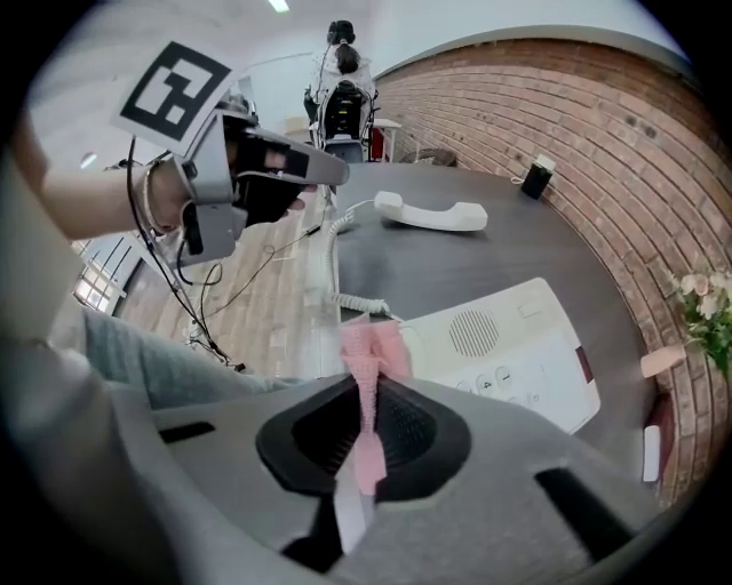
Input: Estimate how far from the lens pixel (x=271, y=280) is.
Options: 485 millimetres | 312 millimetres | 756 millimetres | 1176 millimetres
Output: 1176 millimetres
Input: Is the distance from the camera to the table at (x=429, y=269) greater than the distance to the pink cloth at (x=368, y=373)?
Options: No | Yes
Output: Yes
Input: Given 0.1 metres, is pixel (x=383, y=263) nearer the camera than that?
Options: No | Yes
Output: No
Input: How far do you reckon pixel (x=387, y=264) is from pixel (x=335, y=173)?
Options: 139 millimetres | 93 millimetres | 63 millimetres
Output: 139 millimetres
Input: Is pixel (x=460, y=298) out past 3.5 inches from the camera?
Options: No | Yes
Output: Yes
